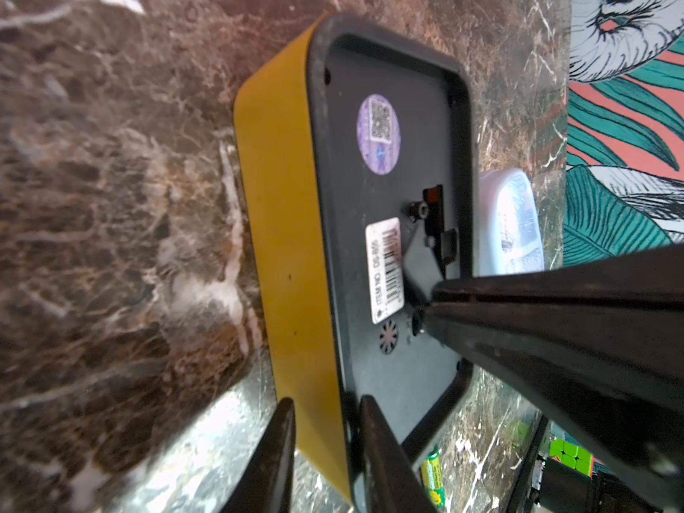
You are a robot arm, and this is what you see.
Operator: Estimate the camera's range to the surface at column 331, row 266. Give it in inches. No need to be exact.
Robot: Maybe 3 in.
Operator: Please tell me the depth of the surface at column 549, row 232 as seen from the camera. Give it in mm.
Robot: 461 mm, roughly.
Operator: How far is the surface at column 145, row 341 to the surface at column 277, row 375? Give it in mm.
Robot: Just about 45 mm.
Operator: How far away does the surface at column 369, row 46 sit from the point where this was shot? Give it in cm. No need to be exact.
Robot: Estimated at 9 cm.
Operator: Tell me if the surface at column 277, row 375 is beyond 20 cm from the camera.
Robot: no
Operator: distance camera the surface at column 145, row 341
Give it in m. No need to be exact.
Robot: Estimated at 0.08 m.
